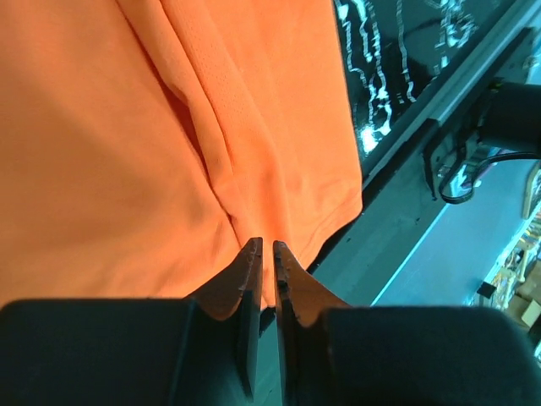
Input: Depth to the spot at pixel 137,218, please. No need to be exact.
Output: 0.15 m
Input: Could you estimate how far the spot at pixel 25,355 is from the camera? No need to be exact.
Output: 0.03 m
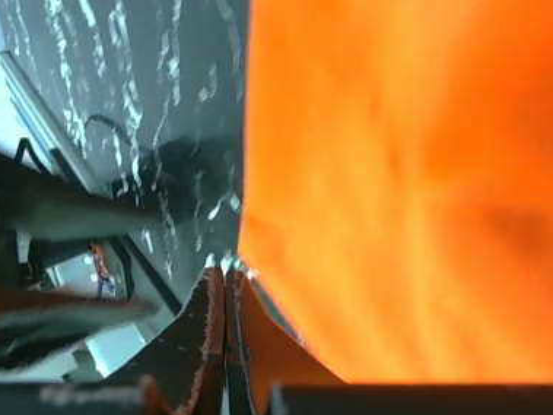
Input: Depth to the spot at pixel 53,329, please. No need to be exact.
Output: 0.25 m
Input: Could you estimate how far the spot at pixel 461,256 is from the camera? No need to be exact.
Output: 0.16 m
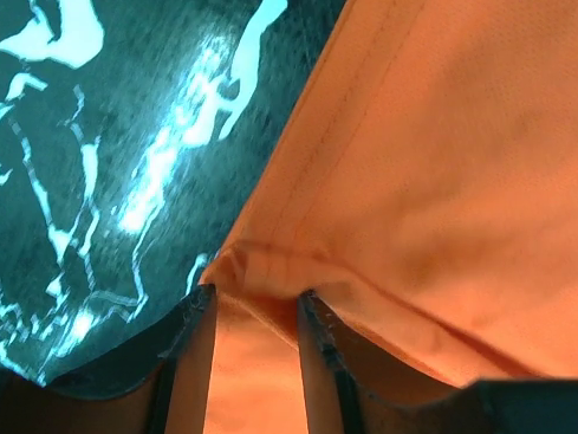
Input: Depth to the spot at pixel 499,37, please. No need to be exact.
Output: 0.12 m
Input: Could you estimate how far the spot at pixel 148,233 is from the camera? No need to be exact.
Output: 0.15 m
